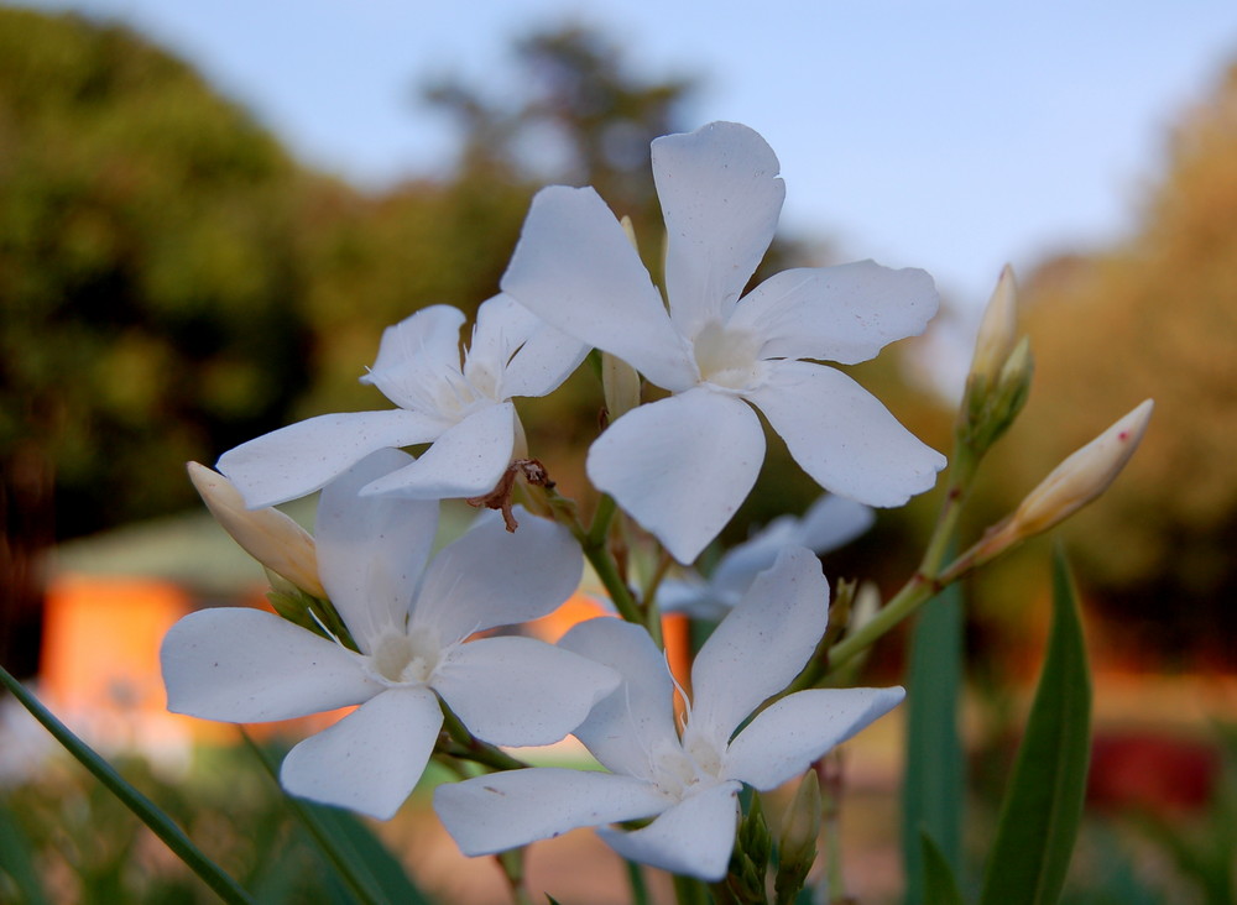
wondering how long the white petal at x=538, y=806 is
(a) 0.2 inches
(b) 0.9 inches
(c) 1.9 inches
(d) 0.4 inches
b
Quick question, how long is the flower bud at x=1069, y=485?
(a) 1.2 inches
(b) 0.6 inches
a
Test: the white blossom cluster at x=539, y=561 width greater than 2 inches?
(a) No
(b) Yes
b
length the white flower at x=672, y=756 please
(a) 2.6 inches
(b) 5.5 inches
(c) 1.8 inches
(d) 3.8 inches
c
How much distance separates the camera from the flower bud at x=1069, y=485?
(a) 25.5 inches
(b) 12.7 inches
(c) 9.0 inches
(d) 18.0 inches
c
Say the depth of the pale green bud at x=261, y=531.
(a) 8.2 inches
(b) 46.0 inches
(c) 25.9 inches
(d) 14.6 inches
a
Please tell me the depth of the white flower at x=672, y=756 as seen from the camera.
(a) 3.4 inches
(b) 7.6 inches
b
